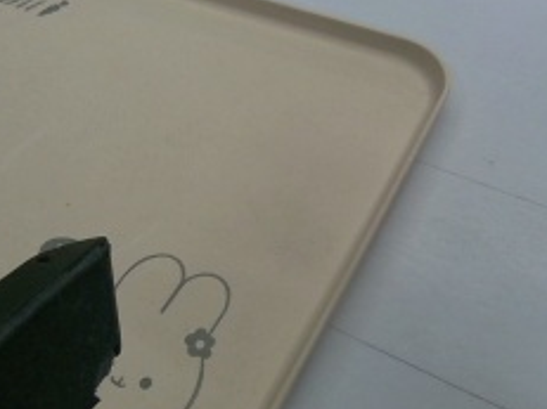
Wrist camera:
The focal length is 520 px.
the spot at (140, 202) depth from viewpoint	24.5 centimetres
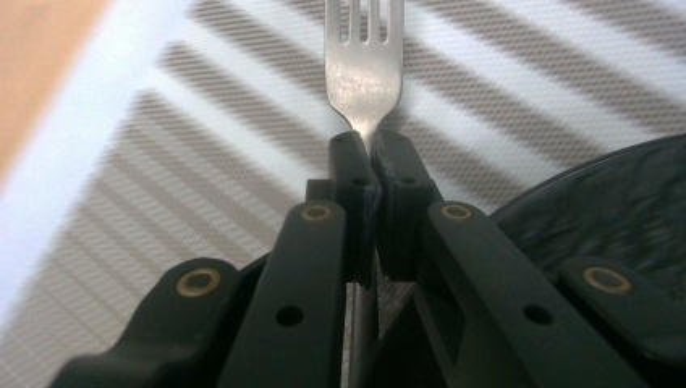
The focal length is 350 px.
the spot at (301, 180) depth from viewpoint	12.8 centimetres
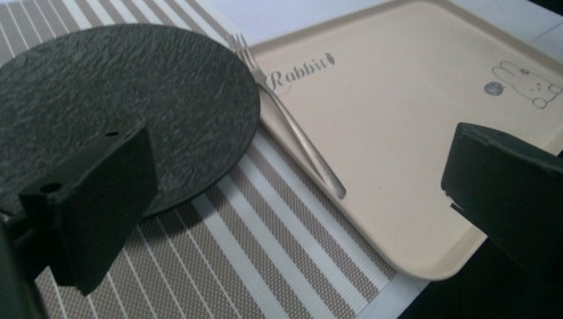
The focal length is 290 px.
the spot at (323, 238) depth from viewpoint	20.2 centimetres
